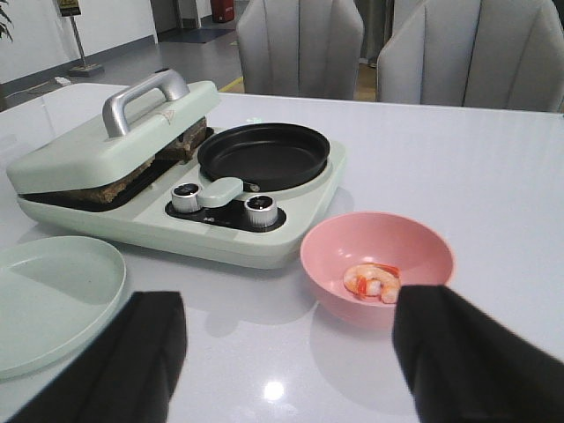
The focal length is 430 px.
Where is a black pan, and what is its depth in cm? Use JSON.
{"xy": [273, 156], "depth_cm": 57.1}
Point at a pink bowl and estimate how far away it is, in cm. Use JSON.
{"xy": [347, 240], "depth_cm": 43.5}
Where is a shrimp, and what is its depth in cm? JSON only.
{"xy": [367, 279], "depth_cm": 40.7}
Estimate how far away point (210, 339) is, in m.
0.39
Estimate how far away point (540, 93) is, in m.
1.09
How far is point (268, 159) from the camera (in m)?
0.56
